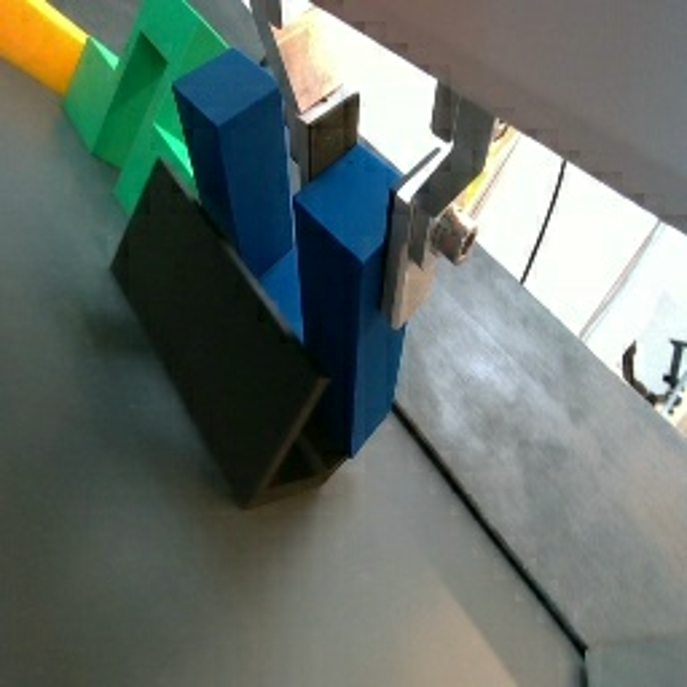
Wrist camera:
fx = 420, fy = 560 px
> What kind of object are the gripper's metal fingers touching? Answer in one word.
Block
> Depth order question: does the point at (285, 258) come after the yellow bar at pixel (38, 38) going away from the camera?
No
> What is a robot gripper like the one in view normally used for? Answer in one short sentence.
It is used to grasp and move objects.
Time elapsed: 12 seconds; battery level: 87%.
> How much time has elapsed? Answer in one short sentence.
12 seconds have elapsed.
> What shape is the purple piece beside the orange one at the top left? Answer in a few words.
It's green, not purple, and angular.
